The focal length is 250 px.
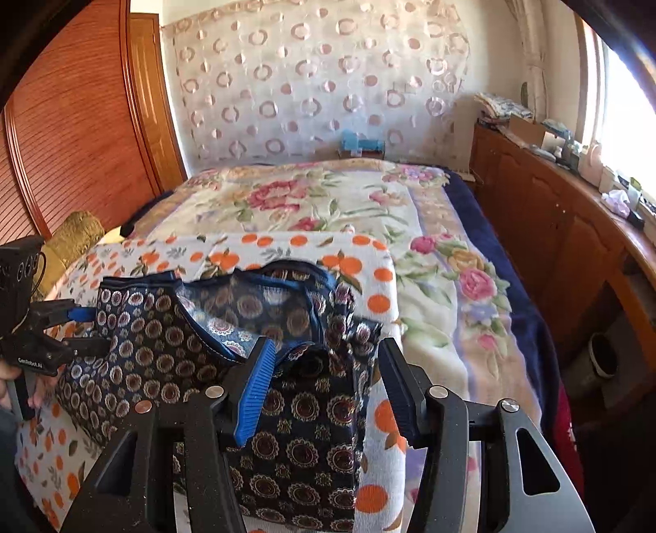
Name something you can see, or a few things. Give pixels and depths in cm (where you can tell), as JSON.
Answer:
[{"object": "gold cushion", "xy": [74, 242]}, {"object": "floral blanket", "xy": [328, 204], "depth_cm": 89.1}, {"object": "wooden wardrobe", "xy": [74, 122]}]

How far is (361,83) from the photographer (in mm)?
1337

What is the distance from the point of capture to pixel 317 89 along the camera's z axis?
1402mm

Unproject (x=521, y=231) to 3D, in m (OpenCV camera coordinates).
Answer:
(1.004, -0.257, 1.028)

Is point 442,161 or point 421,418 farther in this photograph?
point 442,161

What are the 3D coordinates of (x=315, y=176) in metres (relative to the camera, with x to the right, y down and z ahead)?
(-0.056, -0.463, 1.068)

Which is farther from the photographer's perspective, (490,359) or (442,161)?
(442,161)

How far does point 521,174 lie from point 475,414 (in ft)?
4.78

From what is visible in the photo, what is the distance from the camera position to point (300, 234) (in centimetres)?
31.5

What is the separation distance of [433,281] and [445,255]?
12.2cm

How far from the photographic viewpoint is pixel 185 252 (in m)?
0.30

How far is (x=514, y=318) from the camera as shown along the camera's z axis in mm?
479

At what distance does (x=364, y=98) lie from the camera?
4.645ft

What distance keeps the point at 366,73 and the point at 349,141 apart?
531 millimetres

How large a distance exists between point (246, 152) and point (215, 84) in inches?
25.87

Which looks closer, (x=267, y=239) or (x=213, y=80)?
(x=267, y=239)

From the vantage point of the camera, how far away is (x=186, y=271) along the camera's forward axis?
277 mm

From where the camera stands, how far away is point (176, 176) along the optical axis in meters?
1.79
